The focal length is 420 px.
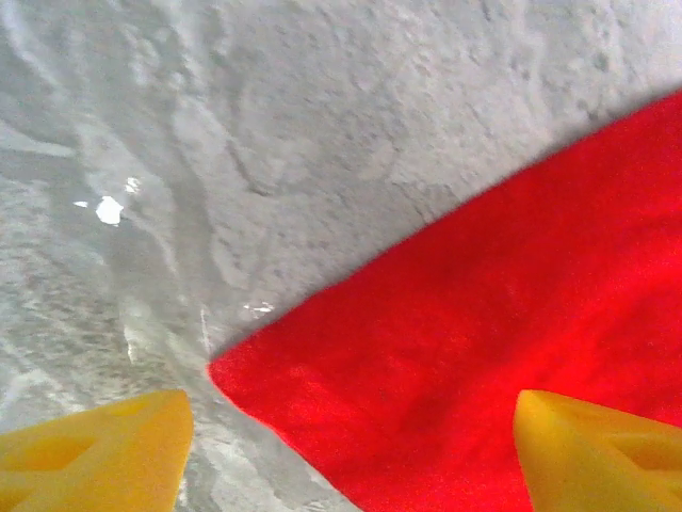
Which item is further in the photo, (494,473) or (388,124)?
(494,473)

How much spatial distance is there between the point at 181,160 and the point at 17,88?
30 millimetres

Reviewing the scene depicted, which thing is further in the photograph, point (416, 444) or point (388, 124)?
point (416, 444)

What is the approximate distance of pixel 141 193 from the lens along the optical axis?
0.083 m

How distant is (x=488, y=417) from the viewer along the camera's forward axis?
11.6 centimetres

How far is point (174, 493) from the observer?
8.5 cm

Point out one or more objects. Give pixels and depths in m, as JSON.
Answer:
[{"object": "table", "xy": [320, 128], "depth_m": 0.082}]

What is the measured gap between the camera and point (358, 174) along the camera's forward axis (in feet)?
0.284

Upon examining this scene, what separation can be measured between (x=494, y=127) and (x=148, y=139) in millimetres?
69

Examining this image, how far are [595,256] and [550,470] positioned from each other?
1.98 inches

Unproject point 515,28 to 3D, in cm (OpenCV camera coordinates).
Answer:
(3.2, -4.4, 7.9)

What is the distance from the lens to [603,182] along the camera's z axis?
3.66 inches

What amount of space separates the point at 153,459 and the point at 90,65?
73 mm

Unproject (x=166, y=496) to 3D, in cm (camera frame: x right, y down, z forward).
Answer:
(-3.7, 4.9, 8.5)

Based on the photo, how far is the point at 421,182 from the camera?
0.292 feet

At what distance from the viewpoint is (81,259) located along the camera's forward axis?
8.6 cm

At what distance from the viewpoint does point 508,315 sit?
10.3cm

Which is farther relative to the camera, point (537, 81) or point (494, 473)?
point (494, 473)
